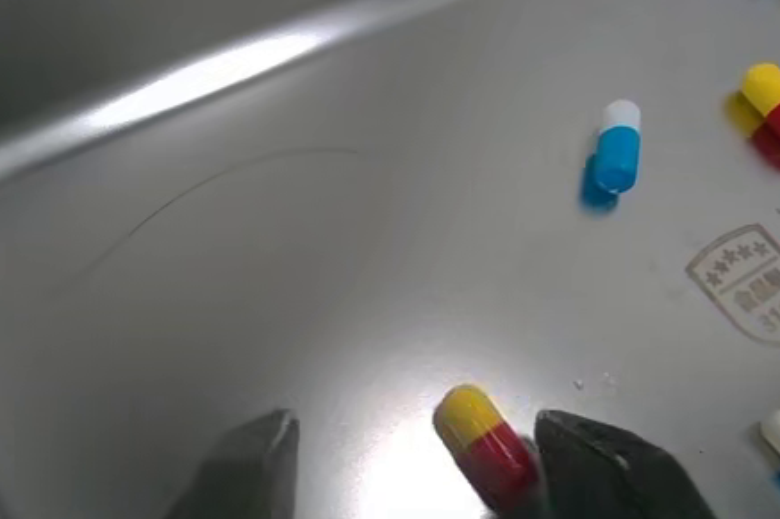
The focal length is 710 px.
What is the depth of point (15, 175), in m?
0.112
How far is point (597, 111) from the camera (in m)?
0.132
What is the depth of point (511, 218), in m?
0.121
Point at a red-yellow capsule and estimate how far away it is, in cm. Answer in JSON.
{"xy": [482, 448], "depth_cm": 10.3}
